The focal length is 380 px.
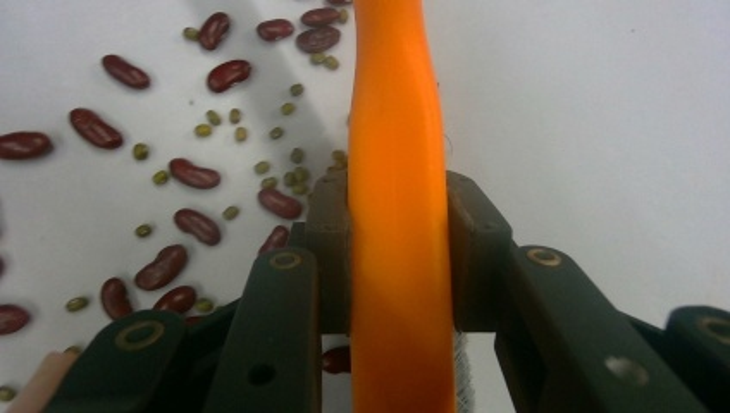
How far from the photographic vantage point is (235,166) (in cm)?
13.1

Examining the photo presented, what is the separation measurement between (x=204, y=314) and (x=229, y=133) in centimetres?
6.2

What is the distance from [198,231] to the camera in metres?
0.124

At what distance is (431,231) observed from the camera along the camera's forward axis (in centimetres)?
6.9

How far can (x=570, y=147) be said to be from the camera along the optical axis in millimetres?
165

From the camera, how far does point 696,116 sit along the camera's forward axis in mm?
186

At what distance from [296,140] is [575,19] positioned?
0.480 ft

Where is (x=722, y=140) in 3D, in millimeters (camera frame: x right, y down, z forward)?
(180, -33, 187)

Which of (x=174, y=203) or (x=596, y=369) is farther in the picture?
(x=174, y=203)

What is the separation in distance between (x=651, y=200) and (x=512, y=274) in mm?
149

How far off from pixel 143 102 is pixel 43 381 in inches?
3.47

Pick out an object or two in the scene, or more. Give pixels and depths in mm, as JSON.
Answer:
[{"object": "small brush", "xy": [396, 129], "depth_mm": 71}]

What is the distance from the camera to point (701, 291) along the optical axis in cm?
17.1

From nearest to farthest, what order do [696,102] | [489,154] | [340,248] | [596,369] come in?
[596,369] < [340,248] < [489,154] < [696,102]

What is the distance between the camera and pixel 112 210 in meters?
0.120

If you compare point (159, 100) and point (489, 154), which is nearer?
point (159, 100)

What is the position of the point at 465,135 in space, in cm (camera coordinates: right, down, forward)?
(4.2, -2.9, 15.4)

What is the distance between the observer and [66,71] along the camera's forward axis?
0.404 feet
